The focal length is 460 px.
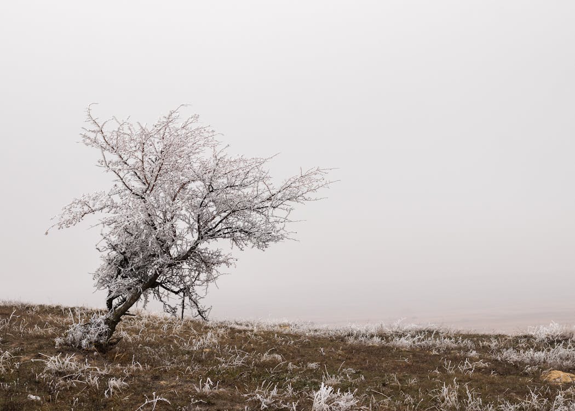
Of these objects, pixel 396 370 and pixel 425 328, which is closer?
pixel 396 370

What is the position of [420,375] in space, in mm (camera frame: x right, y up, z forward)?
(3088, -3941, 10617)

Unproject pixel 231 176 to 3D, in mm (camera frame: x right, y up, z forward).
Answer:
(-1533, 808, 12594)

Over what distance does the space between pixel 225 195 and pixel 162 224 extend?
1847 mm

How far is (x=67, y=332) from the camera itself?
40.9 feet

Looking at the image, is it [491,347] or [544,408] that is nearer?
[544,408]

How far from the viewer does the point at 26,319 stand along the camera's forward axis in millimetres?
14602

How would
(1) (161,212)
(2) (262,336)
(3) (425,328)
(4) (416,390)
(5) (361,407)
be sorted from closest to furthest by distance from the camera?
(5) (361,407) < (4) (416,390) < (1) (161,212) < (2) (262,336) < (3) (425,328)

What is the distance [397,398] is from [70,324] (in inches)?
417

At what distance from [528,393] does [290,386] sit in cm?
501

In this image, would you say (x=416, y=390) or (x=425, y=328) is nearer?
(x=416, y=390)

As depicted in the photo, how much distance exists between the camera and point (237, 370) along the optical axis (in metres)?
10.3

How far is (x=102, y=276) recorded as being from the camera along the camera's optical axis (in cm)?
1277

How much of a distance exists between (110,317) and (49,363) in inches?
101

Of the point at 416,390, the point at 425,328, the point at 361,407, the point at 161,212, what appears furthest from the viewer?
the point at 425,328

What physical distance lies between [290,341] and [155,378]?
5071 mm

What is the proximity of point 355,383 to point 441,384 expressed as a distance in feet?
6.14

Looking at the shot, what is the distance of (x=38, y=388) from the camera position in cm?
848

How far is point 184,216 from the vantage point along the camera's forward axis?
12.3 meters

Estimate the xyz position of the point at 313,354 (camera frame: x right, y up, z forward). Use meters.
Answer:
(0.70, -4.02, 12.34)

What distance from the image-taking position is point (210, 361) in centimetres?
1088

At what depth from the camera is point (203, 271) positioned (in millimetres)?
12805

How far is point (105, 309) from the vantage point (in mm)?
18594
